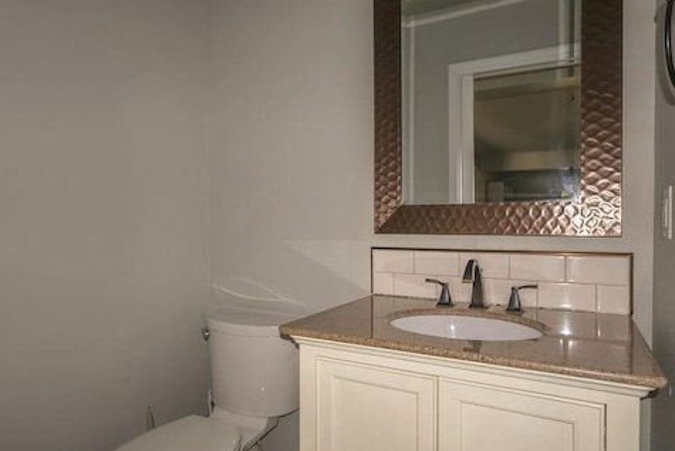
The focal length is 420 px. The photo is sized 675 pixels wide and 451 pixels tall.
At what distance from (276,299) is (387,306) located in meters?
0.62

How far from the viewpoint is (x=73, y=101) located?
1.47 meters

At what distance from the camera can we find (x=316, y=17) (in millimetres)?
1659

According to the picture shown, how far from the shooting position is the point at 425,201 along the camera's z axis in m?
1.44

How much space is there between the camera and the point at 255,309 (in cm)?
183

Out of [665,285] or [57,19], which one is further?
[57,19]

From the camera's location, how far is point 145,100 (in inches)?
66.5

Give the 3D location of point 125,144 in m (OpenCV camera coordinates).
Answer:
(-0.80, -0.30, 1.63)

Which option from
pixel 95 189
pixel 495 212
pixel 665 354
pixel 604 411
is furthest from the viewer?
pixel 95 189

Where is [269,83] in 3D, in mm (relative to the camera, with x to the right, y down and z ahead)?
(-283, -595, 1780)

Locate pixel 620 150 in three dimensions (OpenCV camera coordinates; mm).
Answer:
(795, -211, 1138)

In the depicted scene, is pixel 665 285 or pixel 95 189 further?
pixel 95 189

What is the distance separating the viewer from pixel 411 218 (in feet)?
4.74

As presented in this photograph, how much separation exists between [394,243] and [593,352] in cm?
77

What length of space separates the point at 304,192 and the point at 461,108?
676mm

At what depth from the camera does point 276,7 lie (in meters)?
1.76

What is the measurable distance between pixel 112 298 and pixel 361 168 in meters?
1.04

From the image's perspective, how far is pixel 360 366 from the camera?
100cm

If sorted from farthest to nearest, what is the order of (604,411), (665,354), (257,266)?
(257,266), (665,354), (604,411)

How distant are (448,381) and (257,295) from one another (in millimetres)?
1106

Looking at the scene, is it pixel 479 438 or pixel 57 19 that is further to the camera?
pixel 57 19

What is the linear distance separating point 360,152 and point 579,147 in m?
0.72

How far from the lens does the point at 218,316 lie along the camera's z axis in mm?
1646
